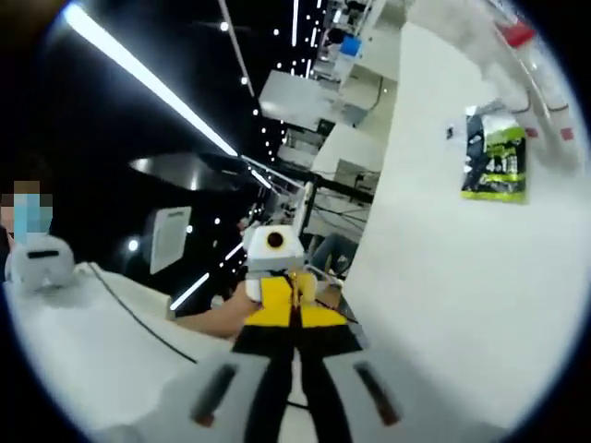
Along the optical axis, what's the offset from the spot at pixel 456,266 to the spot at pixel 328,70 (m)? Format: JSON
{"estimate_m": 3.63}

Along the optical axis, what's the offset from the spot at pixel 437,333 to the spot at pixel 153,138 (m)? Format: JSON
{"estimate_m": 1.64}

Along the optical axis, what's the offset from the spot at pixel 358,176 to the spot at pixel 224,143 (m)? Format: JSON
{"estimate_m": 1.26}

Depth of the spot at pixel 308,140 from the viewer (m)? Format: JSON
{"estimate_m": 4.69}

